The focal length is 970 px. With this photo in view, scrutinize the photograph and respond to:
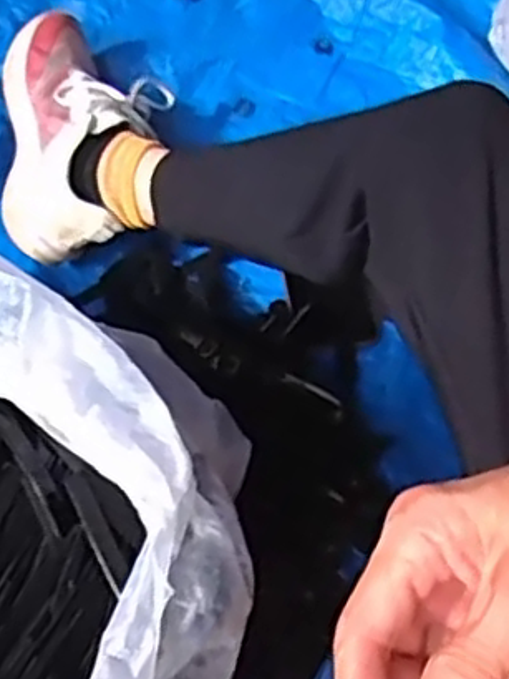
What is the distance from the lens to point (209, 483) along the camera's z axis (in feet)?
1.649

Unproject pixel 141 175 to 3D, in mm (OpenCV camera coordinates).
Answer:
(-94, -137, 813)

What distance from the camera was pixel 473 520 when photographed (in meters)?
0.286

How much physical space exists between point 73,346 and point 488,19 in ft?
2.326

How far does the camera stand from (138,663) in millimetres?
425

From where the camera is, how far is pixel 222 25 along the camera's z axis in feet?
3.281

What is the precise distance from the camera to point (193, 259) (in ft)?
2.910

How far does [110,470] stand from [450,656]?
0.229 m

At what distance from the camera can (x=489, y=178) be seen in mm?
548

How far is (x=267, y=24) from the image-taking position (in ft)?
3.290

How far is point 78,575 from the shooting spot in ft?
1.621

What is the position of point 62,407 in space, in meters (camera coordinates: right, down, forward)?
(-0.093, 0.033, 0.469)

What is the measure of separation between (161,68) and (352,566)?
524 millimetres

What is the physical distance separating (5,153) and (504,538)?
74.9cm

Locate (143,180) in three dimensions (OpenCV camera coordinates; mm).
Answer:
(-93, -133, 814)

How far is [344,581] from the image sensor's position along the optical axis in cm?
76.0
